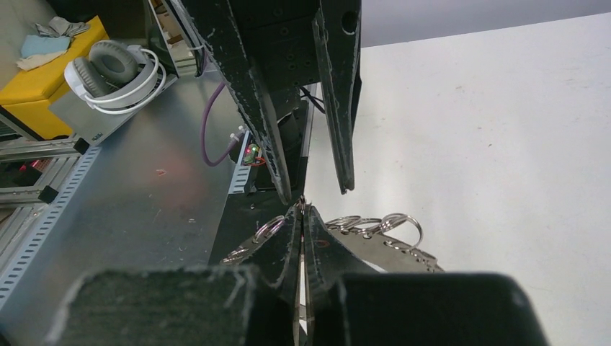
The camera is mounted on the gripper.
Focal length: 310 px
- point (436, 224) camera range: 39.4 cm
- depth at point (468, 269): 35.5 cm
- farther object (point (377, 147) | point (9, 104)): point (9, 104)
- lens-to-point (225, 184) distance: 51.5 cm
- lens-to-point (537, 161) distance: 41.3 cm
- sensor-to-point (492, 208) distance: 39.0 cm
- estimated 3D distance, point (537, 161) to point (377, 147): 21.5 cm
